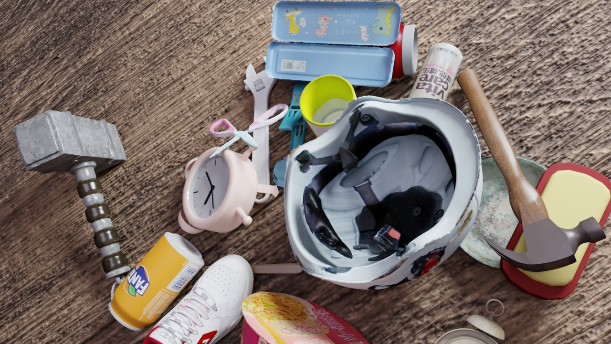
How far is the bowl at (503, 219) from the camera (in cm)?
59.3
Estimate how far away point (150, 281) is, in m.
0.646
